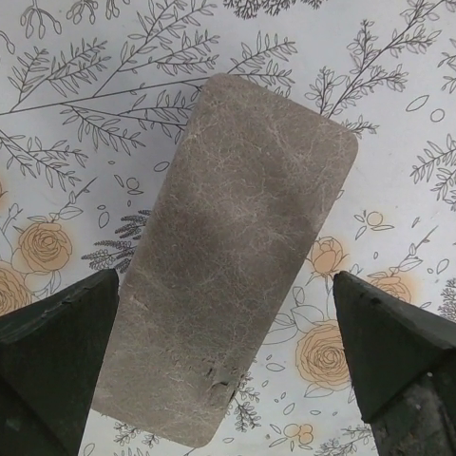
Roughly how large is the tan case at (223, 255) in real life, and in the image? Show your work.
Actual size ≈ 15.7 cm
Edges: (150, 431), (288, 100)
Size in pixels = √((288 - 150)² + (431 - 100)²) = 359 px
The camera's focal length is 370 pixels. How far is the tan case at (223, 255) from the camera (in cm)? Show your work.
Depth = focal length · actual size / size in pixels = 370 · 15.7 / 359 = 16.2 cm
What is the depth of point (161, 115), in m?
0.17
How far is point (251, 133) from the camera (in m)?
0.14
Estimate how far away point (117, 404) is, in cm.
16.8
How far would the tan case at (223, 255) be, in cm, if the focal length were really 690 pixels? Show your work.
Depth = focal length · actual size / size in pixels = 690 · 15.7 / 359 = 30.2 cm
